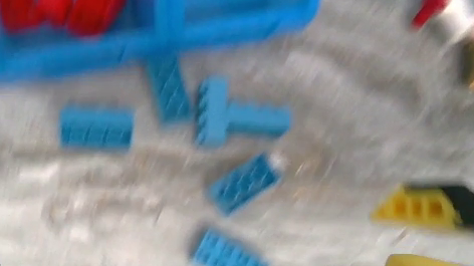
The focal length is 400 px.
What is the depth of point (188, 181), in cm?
37.6
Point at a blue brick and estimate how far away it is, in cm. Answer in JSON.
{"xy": [220, 255], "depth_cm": 34.3}
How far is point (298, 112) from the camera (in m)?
0.42
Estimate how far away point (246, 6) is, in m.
0.44
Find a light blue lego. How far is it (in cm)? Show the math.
Pixel: (103, 129)
Edge pixels: (60, 125), (132, 131)
Apparent span = √((132 - 60)² + (131 - 125)²) = 72 px
True span ≈ 6.2 cm
Depth = focal length × true span / apparent span = 400 × 6.2 / 72 = 34.4 cm
